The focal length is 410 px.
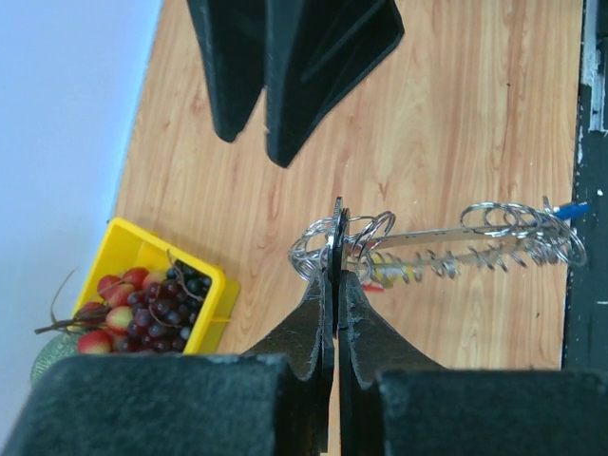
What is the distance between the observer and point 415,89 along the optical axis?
0.500 meters

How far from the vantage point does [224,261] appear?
0.598 metres

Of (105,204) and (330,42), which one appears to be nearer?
(330,42)

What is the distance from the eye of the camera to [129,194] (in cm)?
73.9

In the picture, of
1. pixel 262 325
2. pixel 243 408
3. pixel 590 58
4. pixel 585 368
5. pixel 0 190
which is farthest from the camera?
pixel 0 190

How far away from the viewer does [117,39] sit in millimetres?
768

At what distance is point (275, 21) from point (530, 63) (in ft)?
1.327

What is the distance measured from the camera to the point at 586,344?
35.4cm

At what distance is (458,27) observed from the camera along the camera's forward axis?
487 millimetres

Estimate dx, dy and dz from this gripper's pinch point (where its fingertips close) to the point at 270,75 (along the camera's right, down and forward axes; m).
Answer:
(-0.024, -0.077, 0.009)

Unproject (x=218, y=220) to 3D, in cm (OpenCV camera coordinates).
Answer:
(-12.4, -1.0, 62.0)

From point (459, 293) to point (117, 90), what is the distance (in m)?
0.689

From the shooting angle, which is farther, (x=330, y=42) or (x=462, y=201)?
(x=462, y=201)

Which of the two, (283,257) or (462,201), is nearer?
(462,201)

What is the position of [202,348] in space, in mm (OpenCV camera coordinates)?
(-131, 157, 547)

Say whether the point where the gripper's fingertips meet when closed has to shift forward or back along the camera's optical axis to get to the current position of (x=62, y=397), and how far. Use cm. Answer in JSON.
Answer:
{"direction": "back", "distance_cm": 11.5}

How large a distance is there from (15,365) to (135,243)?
10.13 inches

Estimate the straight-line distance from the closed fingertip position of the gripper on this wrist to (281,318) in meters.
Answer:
0.396

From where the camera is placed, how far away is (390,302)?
461 millimetres

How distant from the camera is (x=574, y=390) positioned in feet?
0.099

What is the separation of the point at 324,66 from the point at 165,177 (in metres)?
0.584

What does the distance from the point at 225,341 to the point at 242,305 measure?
5.5cm

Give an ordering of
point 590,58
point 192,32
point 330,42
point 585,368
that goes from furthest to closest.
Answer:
point 192,32 > point 590,58 > point 585,368 > point 330,42

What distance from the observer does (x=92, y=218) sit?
750mm

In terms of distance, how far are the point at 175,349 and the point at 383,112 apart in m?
0.398

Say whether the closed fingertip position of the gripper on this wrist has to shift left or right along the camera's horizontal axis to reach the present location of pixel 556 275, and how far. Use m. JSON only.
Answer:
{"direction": "right", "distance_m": 0.235}

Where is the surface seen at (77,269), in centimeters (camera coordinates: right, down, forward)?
(-38.6, 7.1, 73.4)
